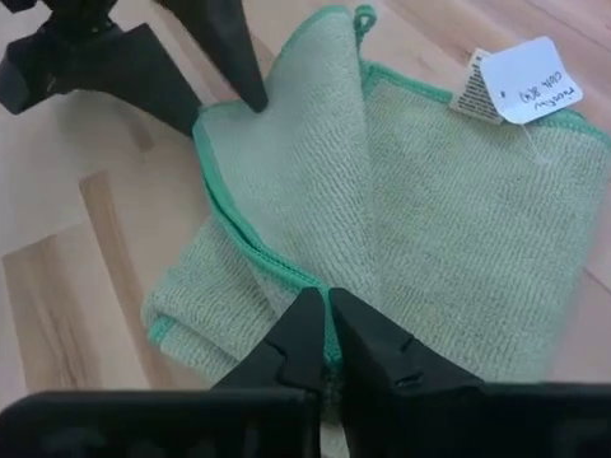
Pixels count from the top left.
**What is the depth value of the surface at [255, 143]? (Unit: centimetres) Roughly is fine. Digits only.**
19

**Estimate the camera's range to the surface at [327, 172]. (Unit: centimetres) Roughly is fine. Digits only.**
16

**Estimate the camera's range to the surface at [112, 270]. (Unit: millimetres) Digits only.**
181

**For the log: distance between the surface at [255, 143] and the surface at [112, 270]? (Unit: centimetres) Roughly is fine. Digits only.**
9

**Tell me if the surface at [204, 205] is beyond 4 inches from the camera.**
yes

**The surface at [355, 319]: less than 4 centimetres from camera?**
no

